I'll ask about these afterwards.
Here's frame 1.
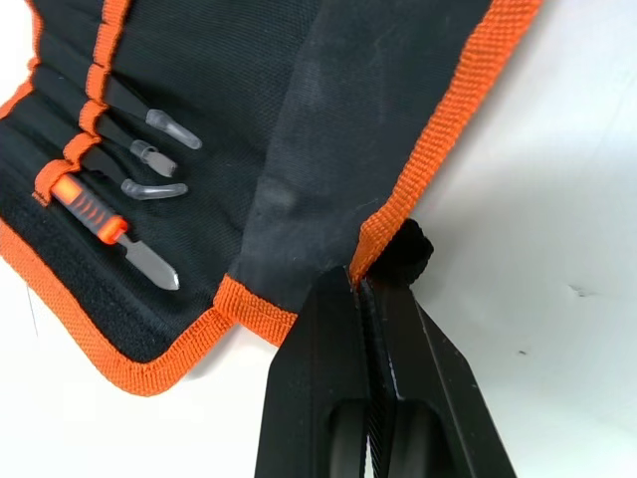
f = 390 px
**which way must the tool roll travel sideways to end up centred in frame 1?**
Right.

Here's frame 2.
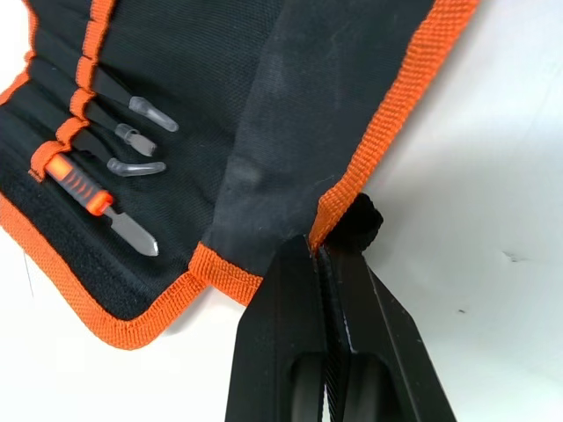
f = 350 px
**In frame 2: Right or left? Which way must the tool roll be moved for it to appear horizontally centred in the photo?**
Right.

